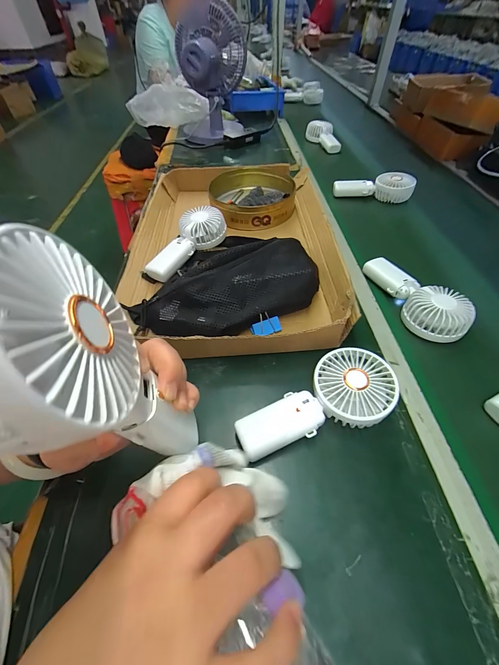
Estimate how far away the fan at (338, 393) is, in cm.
30.6
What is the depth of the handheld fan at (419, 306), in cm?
43.9
